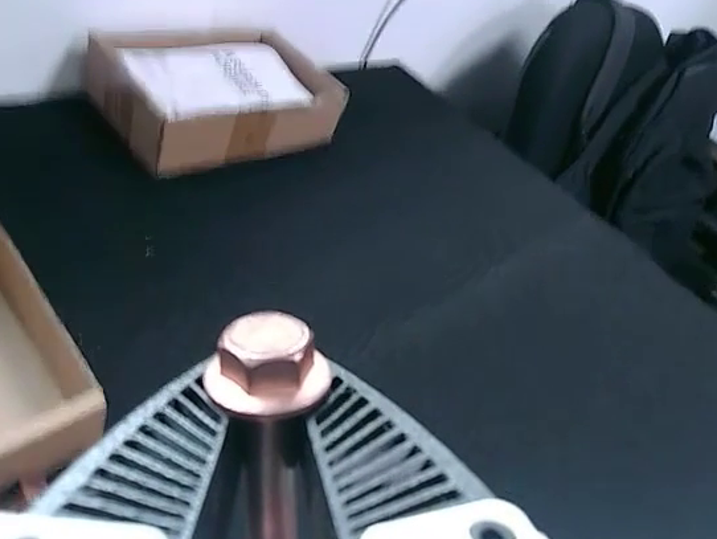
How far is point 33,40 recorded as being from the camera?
1.292 ft

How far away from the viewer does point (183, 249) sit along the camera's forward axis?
372mm

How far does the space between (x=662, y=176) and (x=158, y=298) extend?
76.3 cm

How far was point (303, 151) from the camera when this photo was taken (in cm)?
50.9

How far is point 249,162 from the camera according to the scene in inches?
18.36

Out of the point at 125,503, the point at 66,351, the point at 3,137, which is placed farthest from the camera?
the point at 3,137

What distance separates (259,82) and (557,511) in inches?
14.19

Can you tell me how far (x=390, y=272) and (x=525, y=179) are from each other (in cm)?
27.3

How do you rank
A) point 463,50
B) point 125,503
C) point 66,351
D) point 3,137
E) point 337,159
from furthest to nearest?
1. point 463,50
2. point 337,159
3. point 3,137
4. point 66,351
5. point 125,503

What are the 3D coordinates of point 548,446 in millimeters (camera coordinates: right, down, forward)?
(117, 109, 384)

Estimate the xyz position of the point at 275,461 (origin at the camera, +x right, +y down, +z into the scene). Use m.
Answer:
(-0.015, 0.035, 0.110)

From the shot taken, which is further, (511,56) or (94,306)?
(511,56)

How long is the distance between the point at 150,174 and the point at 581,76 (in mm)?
552

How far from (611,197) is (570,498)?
23.64 inches

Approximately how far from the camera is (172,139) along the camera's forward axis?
0.391m

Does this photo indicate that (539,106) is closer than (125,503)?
No

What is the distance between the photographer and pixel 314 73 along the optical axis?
49.5 cm

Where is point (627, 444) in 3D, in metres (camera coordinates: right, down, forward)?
(0.178, 0.116, 0.416)

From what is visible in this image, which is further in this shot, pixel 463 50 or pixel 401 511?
pixel 463 50

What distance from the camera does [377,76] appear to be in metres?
0.676

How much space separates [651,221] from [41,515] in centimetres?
95.4

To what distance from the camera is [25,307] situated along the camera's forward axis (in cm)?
28.0

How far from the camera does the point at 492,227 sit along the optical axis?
0.548 metres
